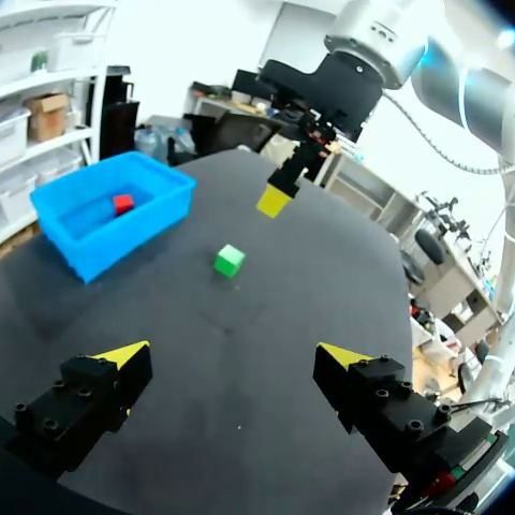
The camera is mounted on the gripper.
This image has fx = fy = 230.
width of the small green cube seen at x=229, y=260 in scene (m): 0.036
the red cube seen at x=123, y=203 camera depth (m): 0.321
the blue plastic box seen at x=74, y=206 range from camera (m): 0.314
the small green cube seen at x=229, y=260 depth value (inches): 12.3
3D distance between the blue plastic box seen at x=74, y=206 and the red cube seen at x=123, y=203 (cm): 10.1
